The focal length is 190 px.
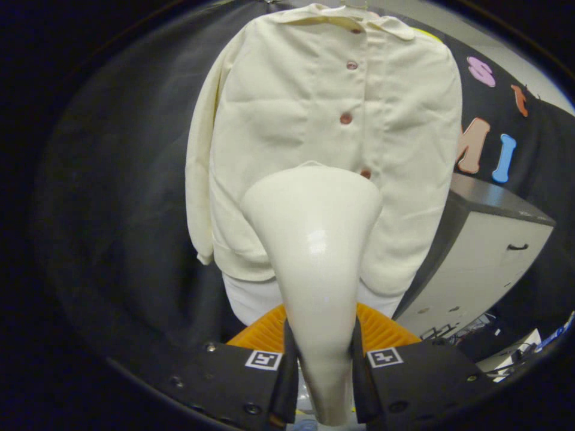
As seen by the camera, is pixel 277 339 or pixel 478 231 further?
pixel 478 231

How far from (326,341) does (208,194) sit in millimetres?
272

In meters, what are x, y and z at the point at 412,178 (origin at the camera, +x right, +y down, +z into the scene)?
(0.161, -0.058, 0.210)

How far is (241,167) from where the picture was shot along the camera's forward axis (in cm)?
23.8

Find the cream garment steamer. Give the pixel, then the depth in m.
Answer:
(312, 239), 0.092 m

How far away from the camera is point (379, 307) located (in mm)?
298

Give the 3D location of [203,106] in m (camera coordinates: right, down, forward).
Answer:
(-0.134, -0.177, 0.215)

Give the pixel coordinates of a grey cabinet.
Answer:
[490, 263]

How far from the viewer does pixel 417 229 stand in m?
0.232

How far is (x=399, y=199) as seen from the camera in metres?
0.225

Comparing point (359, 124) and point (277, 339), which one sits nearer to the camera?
point (277, 339)

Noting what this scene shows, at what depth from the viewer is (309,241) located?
0.302 ft

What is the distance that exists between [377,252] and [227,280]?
266 mm

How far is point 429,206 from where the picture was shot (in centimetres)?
21.7

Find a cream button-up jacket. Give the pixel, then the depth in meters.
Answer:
[309,108], 0.195 meters

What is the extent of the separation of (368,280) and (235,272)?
0.732 feet

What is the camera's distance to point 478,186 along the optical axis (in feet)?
0.888

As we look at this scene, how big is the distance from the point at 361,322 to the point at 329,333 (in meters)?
0.024

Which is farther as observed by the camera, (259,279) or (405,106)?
(259,279)

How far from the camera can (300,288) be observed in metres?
0.092
